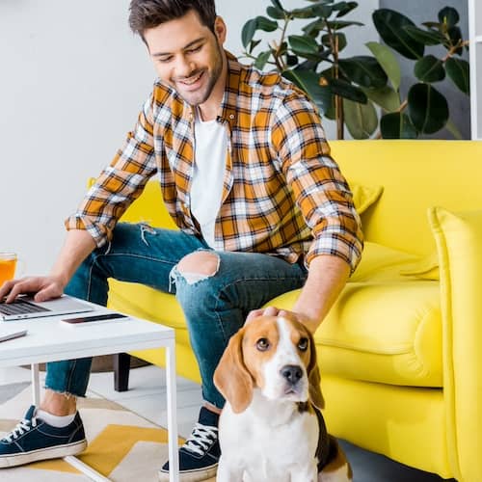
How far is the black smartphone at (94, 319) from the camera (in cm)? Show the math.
Edge pixels: (64, 322), (126, 315)
Actual size across the view ~ 10.9 cm
Apparent size = sqrt((126 - 64)**2 + (322 - 315)**2) = 62 px
Focal length ~ 1080 px
Depth = focal length * actual size / apparent size = 1080 * 10.9 / 62 = 189.9 cm
